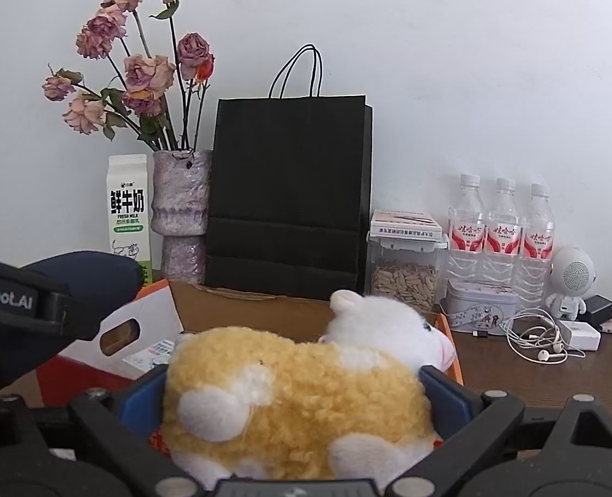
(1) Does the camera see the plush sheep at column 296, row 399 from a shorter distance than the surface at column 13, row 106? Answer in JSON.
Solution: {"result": true}
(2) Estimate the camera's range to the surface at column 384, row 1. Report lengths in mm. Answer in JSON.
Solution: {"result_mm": 624}
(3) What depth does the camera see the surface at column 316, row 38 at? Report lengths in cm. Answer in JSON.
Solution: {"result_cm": 66.9}
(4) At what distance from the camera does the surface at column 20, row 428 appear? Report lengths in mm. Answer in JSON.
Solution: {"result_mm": 61}
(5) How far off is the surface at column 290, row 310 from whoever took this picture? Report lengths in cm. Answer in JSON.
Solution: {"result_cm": 44.6}
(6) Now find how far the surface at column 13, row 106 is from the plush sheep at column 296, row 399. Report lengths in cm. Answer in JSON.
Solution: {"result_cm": 127.5}
